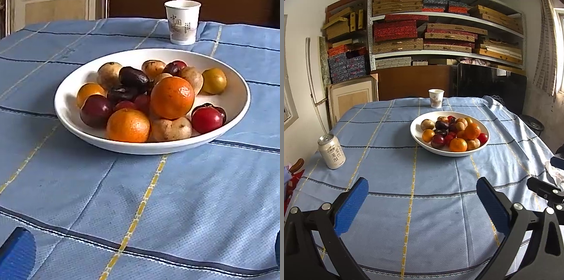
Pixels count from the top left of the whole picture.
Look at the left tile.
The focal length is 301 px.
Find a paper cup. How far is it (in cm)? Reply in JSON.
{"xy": [183, 21], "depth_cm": 56.6}
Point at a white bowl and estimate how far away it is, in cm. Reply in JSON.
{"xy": [232, 85], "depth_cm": 41.7}
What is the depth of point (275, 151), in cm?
34.0
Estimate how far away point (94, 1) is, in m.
1.356
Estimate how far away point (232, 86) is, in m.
0.416
